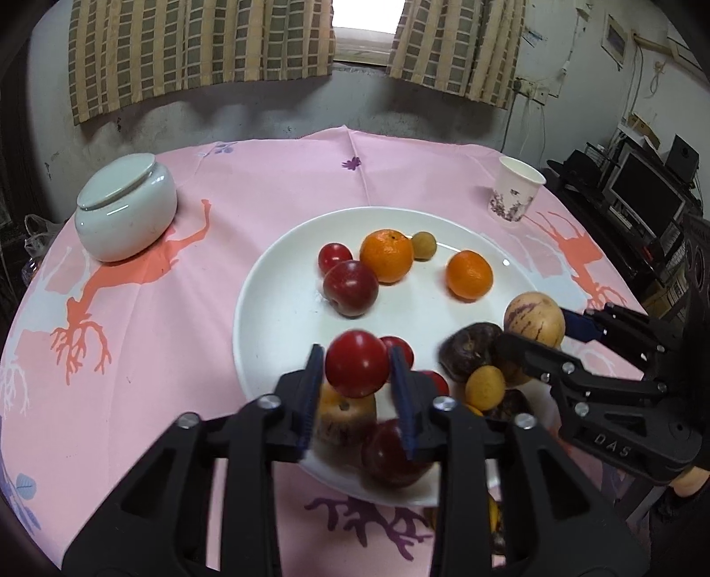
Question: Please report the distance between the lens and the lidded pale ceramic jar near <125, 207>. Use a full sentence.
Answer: The lidded pale ceramic jar near <125, 207> has a depth from the camera of 18.9 centimetres.

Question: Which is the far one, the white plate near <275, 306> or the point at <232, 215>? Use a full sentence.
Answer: Ranking the white plate near <275, 306> and the point at <232, 215> by depth, the farther comes out as the point at <232, 215>.

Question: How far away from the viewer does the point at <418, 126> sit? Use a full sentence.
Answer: Looking through the camera, the point at <418, 126> is about 86.7 centimetres away.

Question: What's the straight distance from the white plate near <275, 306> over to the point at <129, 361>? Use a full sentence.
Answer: The direct distance between the white plate near <275, 306> and the point at <129, 361> works out to 13.4 centimetres.

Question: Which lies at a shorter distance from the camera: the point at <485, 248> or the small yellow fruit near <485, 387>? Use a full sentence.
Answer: In the depth comparison of the point at <485, 248> and the small yellow fruit near <485, 387>, the closer one is the small yellow fruit near <485, 387>.

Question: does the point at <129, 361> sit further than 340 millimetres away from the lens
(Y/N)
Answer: N

